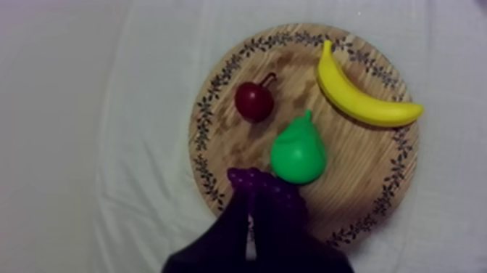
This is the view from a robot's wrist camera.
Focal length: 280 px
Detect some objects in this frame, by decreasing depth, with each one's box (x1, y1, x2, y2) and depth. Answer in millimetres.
red toy cherry: [234, 73, 276, 123], 362 mm
round wooden plate: [189, 24, 418, 248], 339 mm
yellow toy banana: [317, 40, 423, 127], 331 mm
green toy pear: [270, 110, 327, 184], 320 mm

